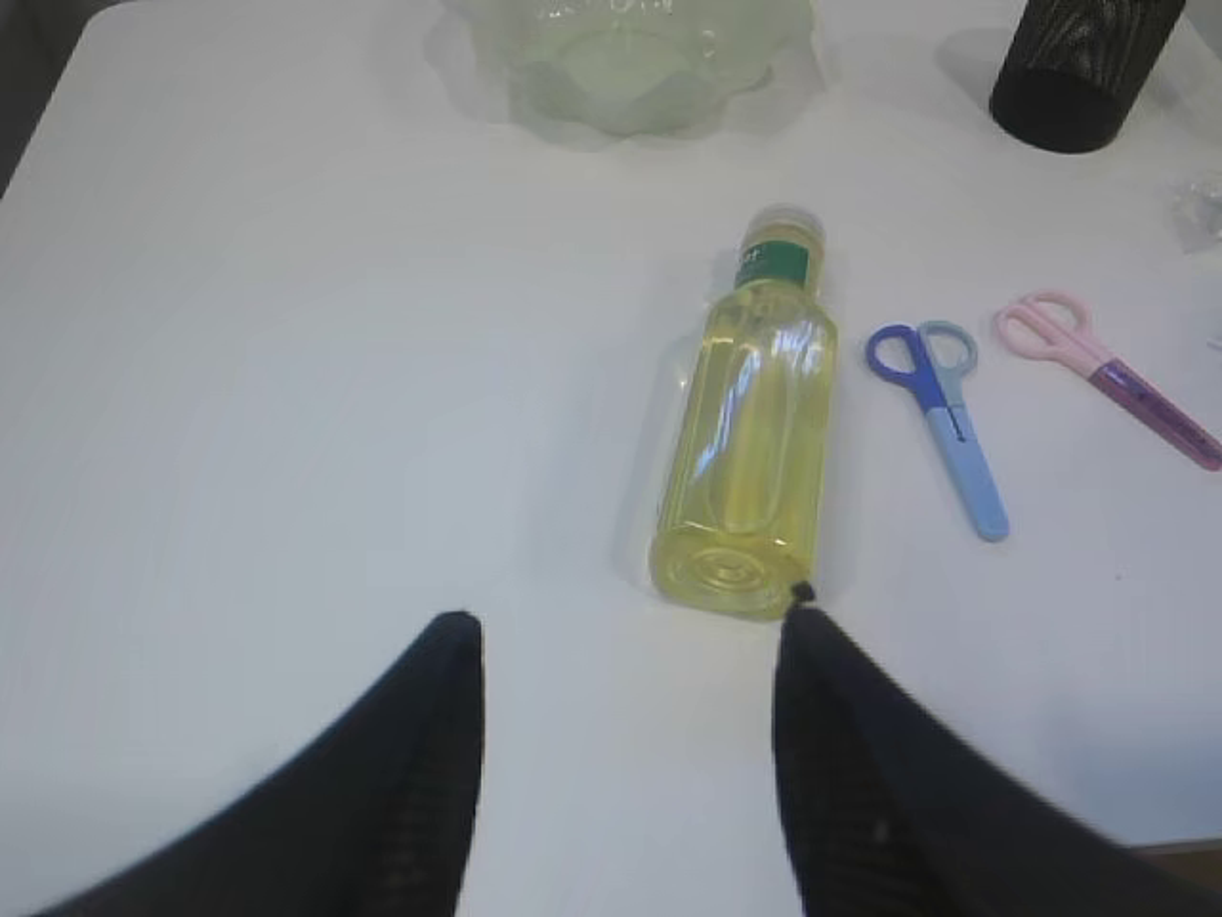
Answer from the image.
<question>To line the bottle at x=732, y=549 up vertically with the blue scissors in the picture, must the bottle at x=732, y=549 slide to the left? Return JSON.</question>
<answer>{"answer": "no"}</answer>
<question>To tow the blue scissors over to the bottle at x=732, y=549, which way should the robot drag it, left or right? Return JSON.</question>
<answer>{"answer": "left"}</answer>
<question>Is the horizontal gap from the pen holder at x=1079, y=62 to the left edge bigger than half the image width? Return JSON.</question>
<answer>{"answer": "yes"}</answer>
